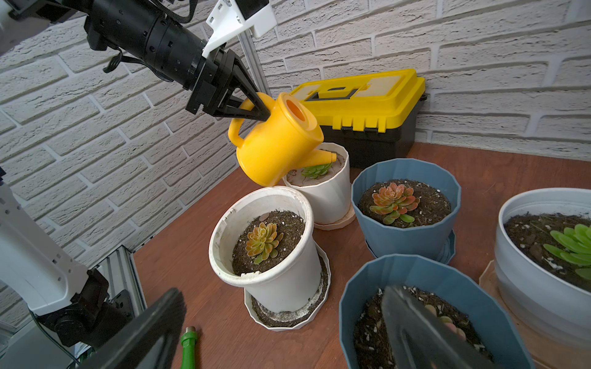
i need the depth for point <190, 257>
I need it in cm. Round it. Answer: About 54 cm
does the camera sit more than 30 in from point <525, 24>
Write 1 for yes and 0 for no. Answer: 0
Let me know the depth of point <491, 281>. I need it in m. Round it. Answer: About 0.28 m
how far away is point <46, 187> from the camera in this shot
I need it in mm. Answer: About 534 mm
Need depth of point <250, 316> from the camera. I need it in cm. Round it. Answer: About 37 cm
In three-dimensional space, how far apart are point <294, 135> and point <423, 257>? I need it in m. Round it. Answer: About 0.21 m
